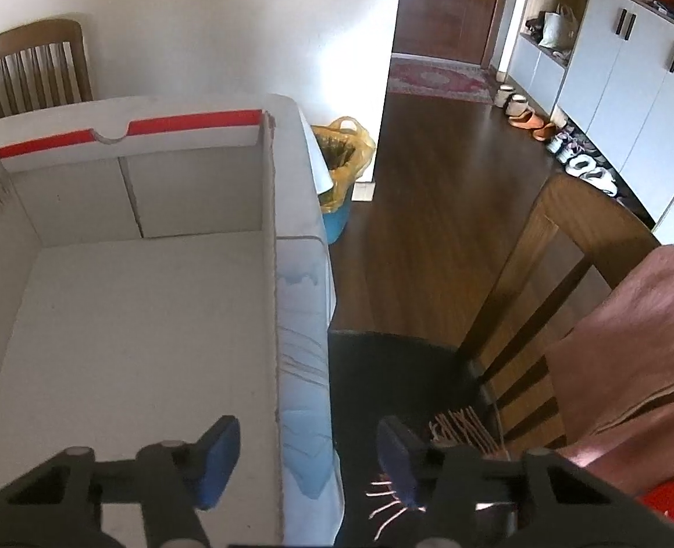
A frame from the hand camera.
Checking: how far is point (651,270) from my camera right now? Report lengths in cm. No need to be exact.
~34 centimeters.
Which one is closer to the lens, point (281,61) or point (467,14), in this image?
Point (281,61).
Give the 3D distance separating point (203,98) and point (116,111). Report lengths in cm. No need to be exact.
~11 centimeters.
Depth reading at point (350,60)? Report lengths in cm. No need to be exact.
~117 centimeters.
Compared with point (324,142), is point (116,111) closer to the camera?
Yes.
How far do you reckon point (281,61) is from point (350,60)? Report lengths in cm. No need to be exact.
~20 centimeters.
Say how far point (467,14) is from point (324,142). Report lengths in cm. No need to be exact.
~199 centimeters.
